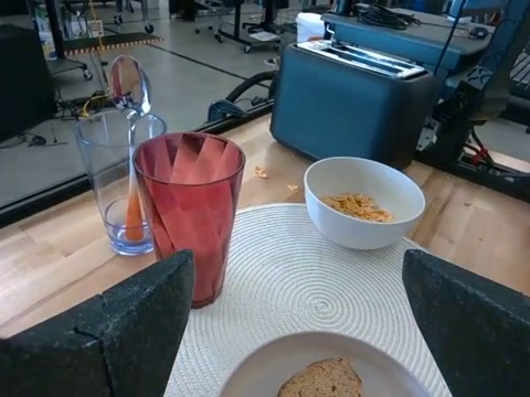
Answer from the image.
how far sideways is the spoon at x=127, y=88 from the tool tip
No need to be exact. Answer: 6 inches left
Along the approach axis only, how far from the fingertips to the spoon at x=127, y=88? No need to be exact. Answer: Approx. 10 inches
